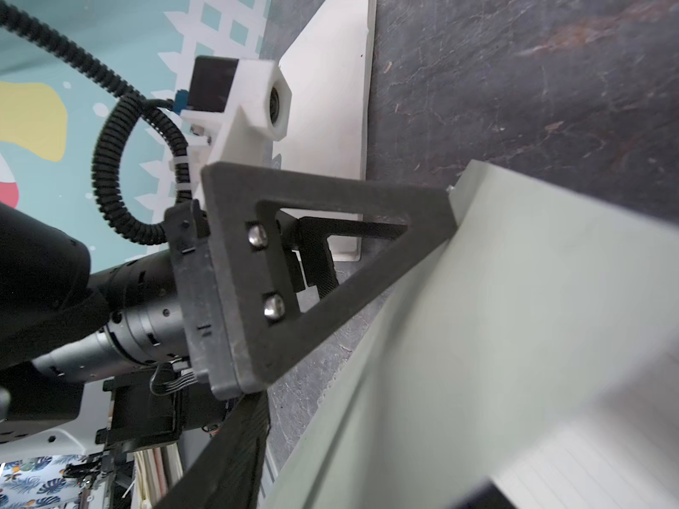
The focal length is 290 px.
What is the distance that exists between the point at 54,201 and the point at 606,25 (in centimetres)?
68.4

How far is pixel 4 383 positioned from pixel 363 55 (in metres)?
0.309

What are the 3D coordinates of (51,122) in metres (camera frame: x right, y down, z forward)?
(-0.453, -0.194, 0.435)

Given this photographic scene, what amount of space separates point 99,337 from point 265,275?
0.376 feet

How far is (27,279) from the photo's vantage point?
10.4cm

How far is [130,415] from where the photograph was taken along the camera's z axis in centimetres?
31.3

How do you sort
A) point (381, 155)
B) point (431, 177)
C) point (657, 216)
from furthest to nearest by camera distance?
point (381, 155), point (431, 177), point (657, 216)

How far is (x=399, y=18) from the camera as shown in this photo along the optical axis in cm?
22.8

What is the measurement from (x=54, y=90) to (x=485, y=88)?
607 mm

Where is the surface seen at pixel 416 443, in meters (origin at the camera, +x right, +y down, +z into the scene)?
(0.019, 0.042, 0.070)

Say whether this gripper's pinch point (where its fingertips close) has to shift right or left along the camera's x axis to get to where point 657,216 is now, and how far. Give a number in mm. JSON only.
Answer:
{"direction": "right", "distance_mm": 118}

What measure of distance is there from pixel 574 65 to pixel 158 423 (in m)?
0.448

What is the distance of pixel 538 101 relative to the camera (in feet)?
0.466

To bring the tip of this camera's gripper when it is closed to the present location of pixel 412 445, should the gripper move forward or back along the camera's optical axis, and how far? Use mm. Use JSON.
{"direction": "back", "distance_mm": 25}

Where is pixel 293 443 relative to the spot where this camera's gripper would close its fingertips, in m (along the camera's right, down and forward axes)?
(-0.045, 0.127, 0.190)

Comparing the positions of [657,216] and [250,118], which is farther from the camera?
[250,118]

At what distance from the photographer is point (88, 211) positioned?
0.491 meters

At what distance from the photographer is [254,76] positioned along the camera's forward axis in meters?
0.143

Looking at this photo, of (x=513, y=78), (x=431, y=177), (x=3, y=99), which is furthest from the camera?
(x=3, y=99)

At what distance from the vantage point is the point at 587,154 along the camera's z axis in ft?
0.410

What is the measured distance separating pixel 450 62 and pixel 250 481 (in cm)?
22.4

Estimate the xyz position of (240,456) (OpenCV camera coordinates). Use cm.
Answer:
(-2.3, 4.4, 6.7)

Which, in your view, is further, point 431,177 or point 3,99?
point 3,99

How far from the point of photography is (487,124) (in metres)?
0.161

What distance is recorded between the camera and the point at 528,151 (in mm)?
143

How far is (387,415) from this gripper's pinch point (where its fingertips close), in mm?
44
